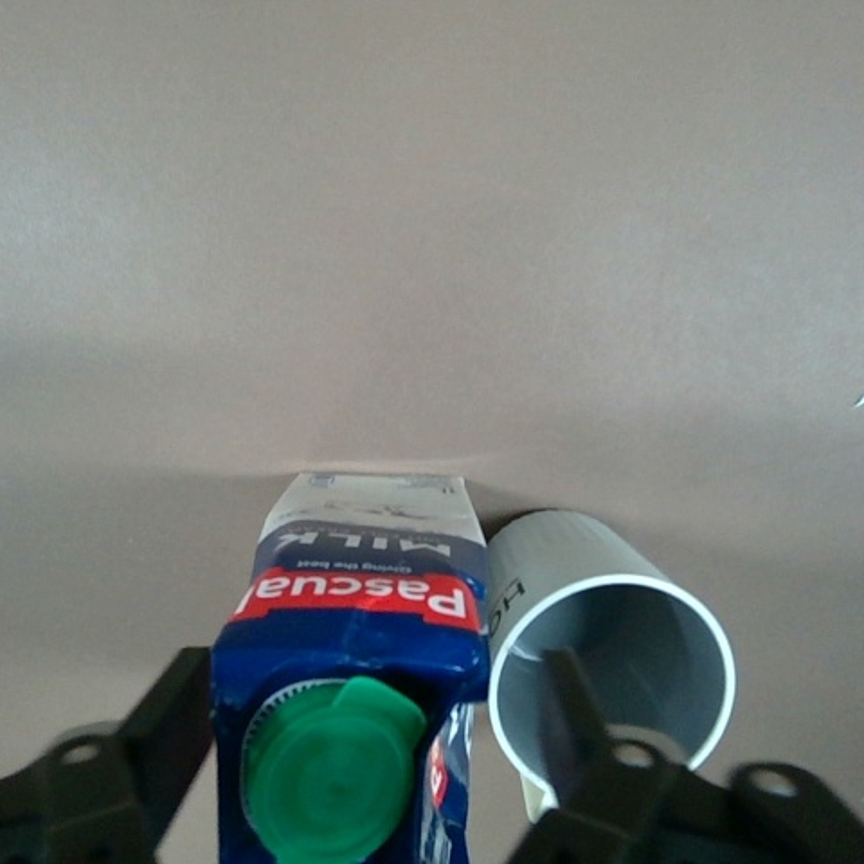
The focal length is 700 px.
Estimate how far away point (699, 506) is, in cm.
31.7
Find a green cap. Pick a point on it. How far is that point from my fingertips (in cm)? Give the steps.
Where the fingertips would meet: pixel (375, 703), depth ≈ 16.4 cm
Green cap: pixel (328, 769), depth ≈ 13.4 cm
Forward = object depth − fingertip depth = 13.4 − 16.4 = -3.0 cm
Right of the fingertips ≈ -0.7 cm
Down from the fingertips ≈ 0.1 cm
Total distance = √(forward² + right² + down²) = √((-3.0)² + (-0.7)² + 0.1²) = 3.1 cm
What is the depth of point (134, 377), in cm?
30.4
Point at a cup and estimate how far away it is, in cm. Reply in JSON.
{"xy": [571, 585], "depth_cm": 22.6}
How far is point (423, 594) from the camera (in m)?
0.168
